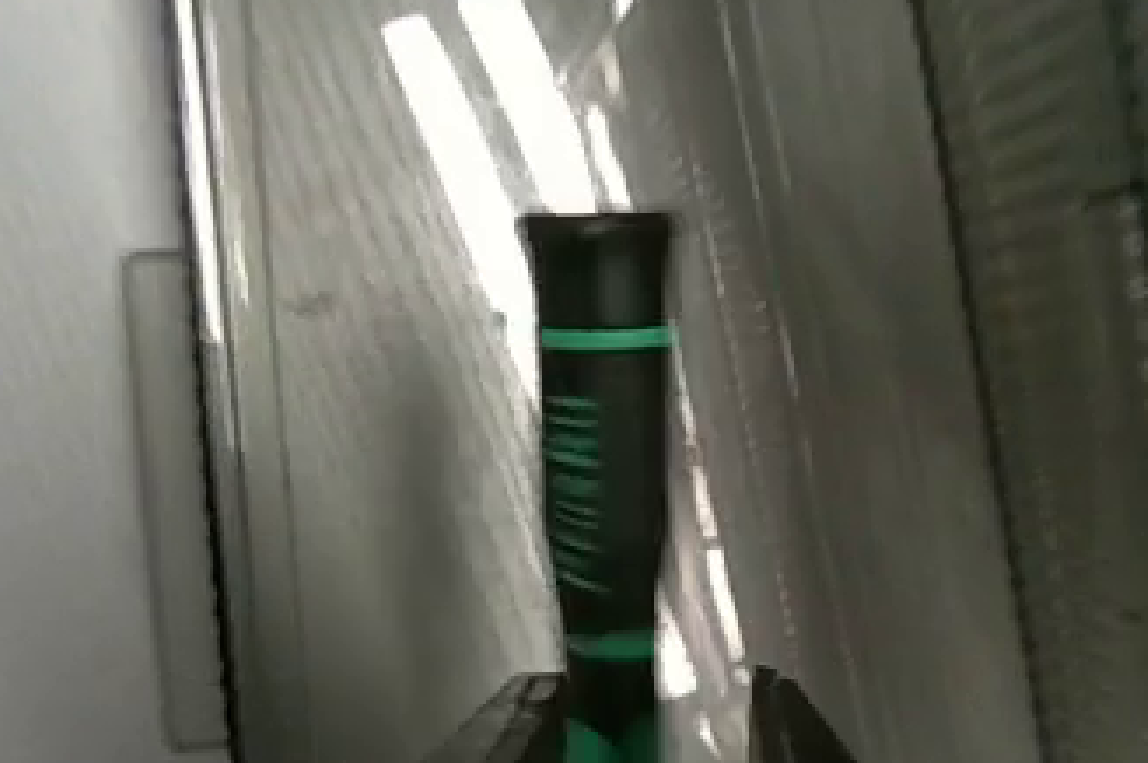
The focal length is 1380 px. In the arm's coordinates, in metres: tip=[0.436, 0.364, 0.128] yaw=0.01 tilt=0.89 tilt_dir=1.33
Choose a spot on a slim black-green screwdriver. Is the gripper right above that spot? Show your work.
Slim black-green screwdriver: pixel (603, 502)
Where the gripper would land: (653, 708)
Gap right in the picture ~ -0.009 m
Gap up in the picture ~ 0.022 m
Picture right, in the arm's axes = (cos(yaw), sin(yaw)) = (cos(0.01), sin(0.01)) = (1.000, 0.010)
Picture up, in the arm's axes = (-sin(yaw), cos(yaw)) = (-0.010, 1.000)
Move = gap right * picture right + gap up * picture up = -0.009 * (1.000, 0.010) + 0.022 * (-0.010, 1.000) = (-0.009, 0.022) m
New position = tip + move = (0.436, 0.364) + (-0.009, 0.022) = (0.427, 0.386) m
Length of the move = sqrt((-0.009)**2 + 0.022**2) = 0.024 m
Lined up (within 0.02 m)? 0.024 >= 0.02, so no
